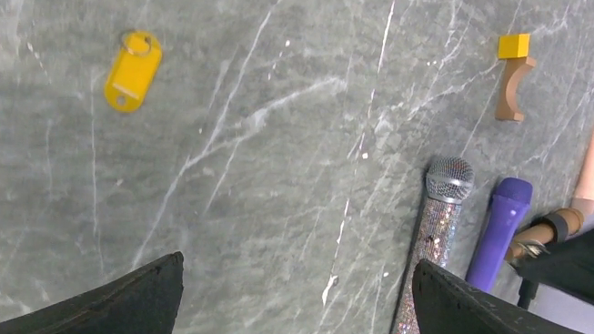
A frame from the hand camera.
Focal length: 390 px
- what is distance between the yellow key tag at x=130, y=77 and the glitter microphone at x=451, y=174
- About 31 centimetres
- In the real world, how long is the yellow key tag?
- About 5 centimetres
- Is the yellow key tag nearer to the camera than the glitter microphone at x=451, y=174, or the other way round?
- The yellow key tag
